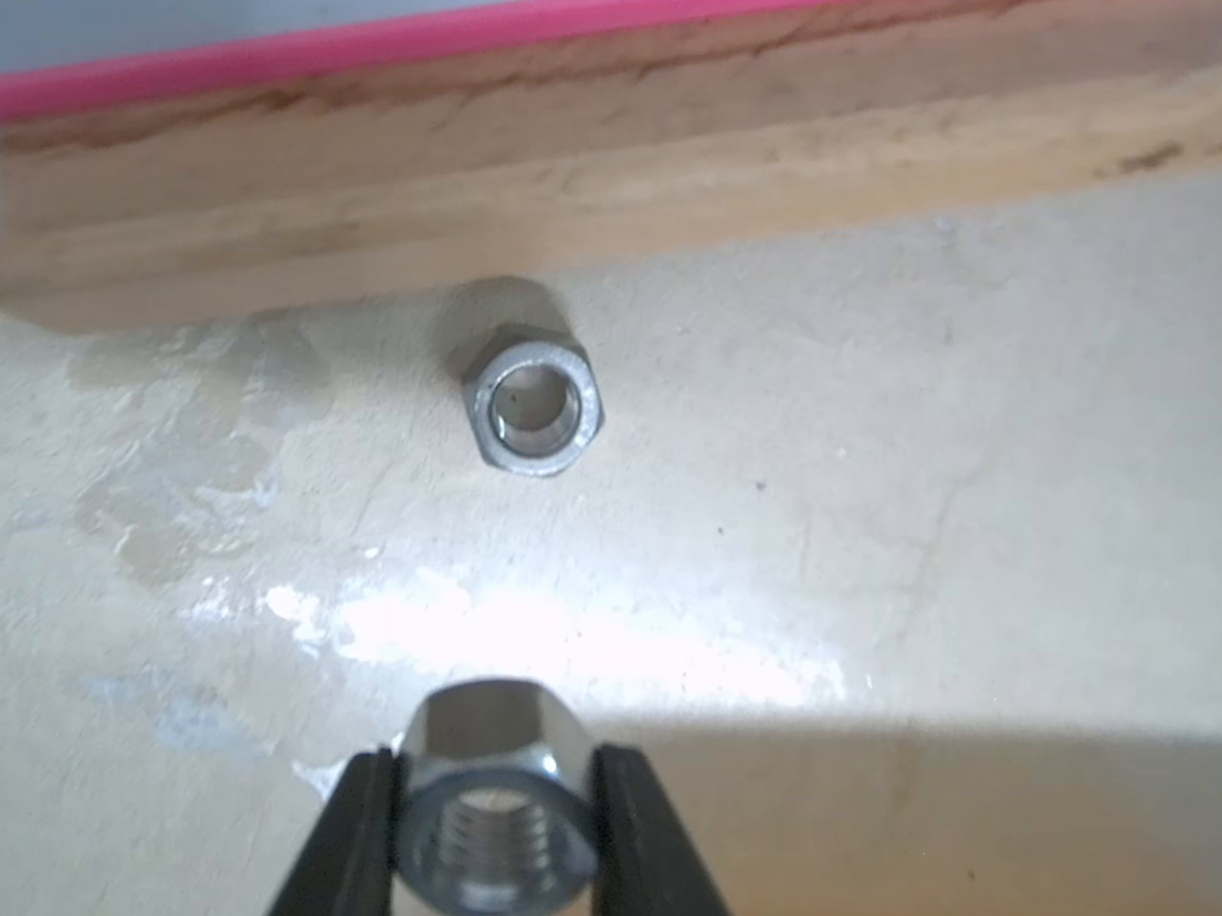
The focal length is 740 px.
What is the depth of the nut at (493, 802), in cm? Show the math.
Physical span ≈ 2.1 cm
Edge pixels: (400, 802), (590, 802)
Span in pixels = 590 - 400 = 190 px
Depth = focal length * physical span / span in pixels = 740 * 2.1 / 190 = 8.2 cm
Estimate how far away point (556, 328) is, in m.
0.141
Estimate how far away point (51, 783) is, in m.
0.156
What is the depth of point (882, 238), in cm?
14.1
